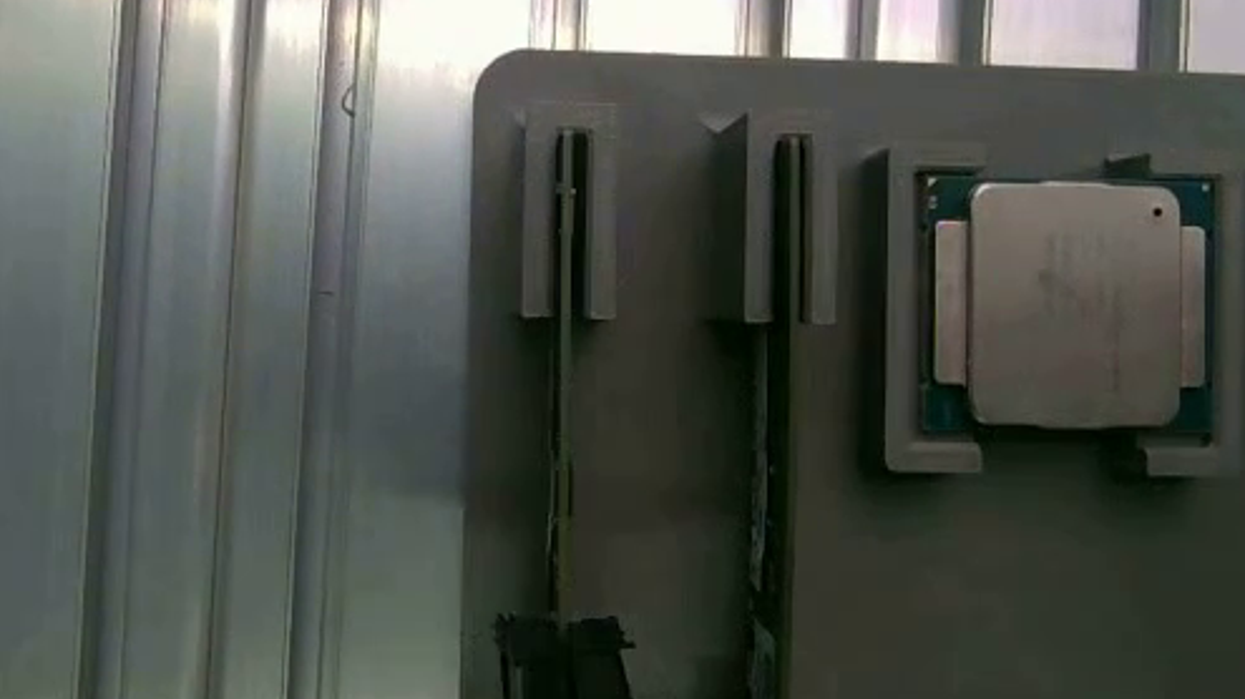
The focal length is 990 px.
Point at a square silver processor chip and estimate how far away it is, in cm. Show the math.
Location: (1072, 257)
Opposite edges: (1075, 184), (1075, 428)
Apparent span = 428 - 184 = 244 px
Actual span ~ 4.2 cm
Depth = focal length * actual span / apparent span = 990 * 4.2 / 244 = 17.0 cm
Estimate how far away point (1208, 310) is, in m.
0.17
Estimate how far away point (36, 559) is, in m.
0.19
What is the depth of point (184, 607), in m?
0.19
